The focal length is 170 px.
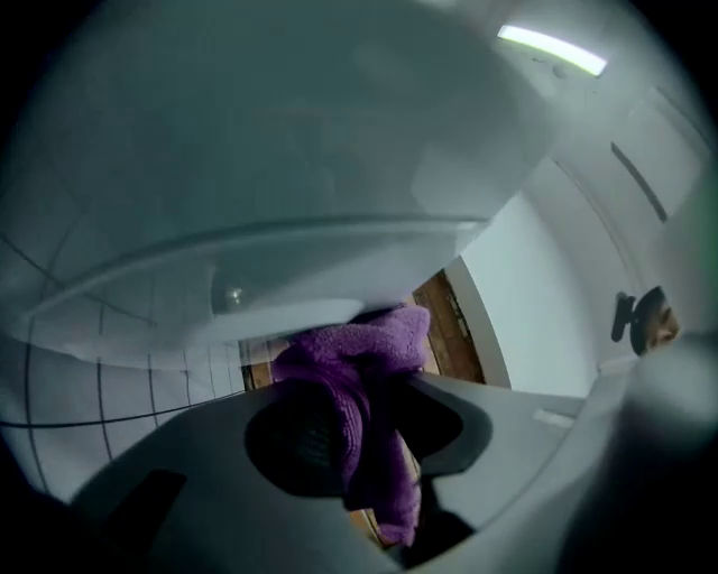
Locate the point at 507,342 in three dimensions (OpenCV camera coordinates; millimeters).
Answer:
(451, 176, 415)

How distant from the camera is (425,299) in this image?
57.5 cm

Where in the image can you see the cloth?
(353, 371)

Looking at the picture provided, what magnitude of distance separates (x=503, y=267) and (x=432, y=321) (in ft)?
1.210

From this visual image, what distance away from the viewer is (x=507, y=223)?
0.731m

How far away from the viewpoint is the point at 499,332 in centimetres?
42.2

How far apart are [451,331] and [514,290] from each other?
301 mm

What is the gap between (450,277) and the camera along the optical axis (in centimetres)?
57.0

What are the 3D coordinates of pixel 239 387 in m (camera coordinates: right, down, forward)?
(-0.272, 0.227, 0.297)

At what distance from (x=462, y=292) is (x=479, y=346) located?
193 millimetres

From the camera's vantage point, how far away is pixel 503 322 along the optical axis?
44.2 centimetres

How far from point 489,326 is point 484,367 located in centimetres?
14.7

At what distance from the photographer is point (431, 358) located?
49.4 centimetres

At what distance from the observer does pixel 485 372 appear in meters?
0.451

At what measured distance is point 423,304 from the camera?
566mm
